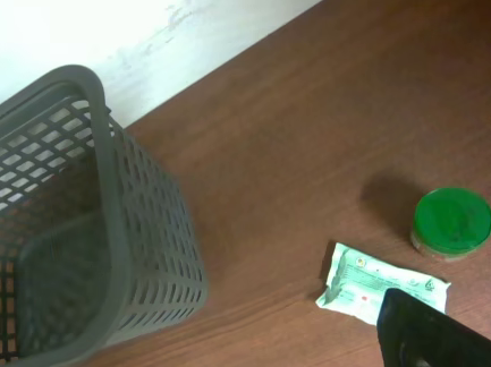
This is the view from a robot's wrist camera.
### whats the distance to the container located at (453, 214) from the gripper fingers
Close to 14.9 inches.

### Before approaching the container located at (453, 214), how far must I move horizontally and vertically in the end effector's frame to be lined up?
Go 10.3 inches right and 4.7 inches down.

